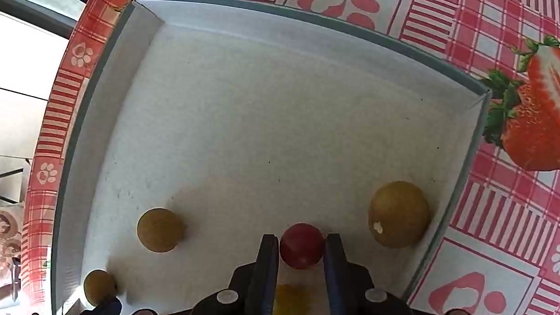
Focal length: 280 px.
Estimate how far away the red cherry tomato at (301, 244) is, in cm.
12.4
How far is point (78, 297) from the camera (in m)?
0.17
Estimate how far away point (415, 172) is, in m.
0.12
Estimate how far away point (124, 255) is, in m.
0.16
